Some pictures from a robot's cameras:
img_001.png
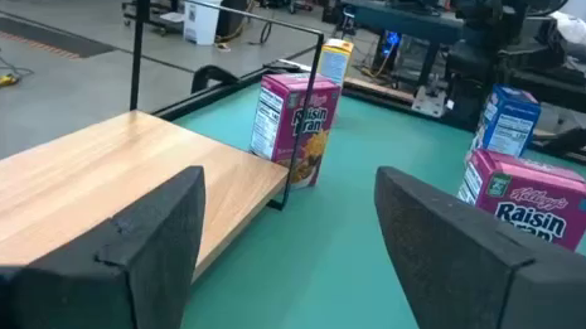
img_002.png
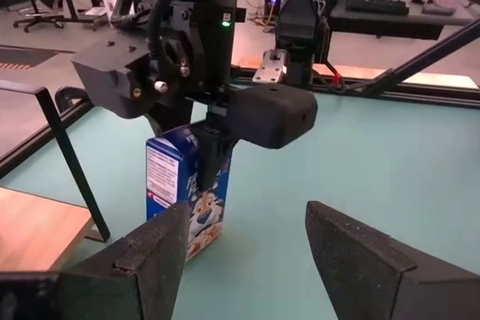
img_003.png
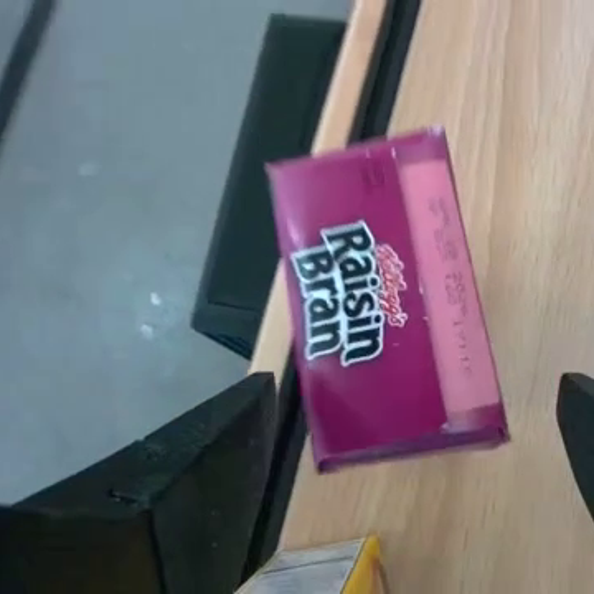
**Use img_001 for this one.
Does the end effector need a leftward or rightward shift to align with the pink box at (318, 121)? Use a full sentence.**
Relative to the end effector, the pink box at (318, 121) falls on the right.

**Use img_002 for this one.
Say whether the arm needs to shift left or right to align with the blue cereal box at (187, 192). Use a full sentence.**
To reach the blue cereal box at (187, 192), the hand has to go left.

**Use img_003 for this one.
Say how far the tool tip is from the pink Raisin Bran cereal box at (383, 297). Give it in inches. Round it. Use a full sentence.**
From the end effector fingertips to the pink Raisin Bran cereal box at (383, 297) it is 1 inch.

